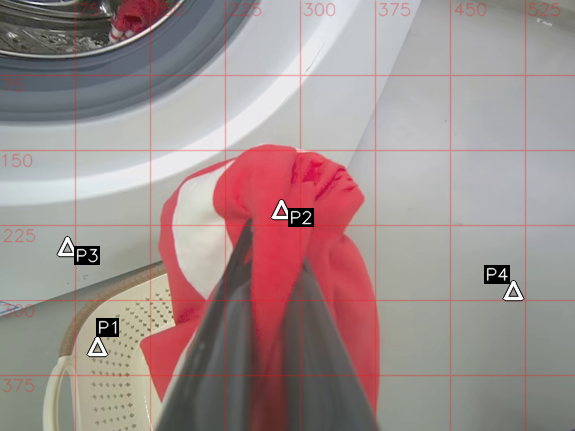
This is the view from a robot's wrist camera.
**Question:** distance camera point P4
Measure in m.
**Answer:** Along the camera's viewing axis, point P4 is 0.530 m out.

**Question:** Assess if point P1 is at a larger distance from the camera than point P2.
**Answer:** yep

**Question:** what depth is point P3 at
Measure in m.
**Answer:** Point P3 appears at a camera distance of 0.339 m.

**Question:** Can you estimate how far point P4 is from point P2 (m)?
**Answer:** The 3D distance between point P2 and point P4 comes to 0.606 m.

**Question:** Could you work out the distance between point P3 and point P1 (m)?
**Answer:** The segment joining point P3 and point P1 has a length of 0.123 m.

